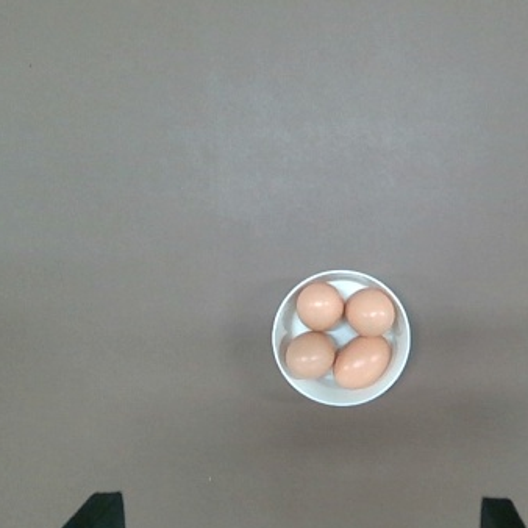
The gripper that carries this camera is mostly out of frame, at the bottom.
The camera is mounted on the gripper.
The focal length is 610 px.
the bowl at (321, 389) distance from lens: 53.1 cm.
the egg at (363, 361) sideways correction: Right: 2.7 cm.
the egg at (363, 361) distance along gripper axis: 34.9 cm.
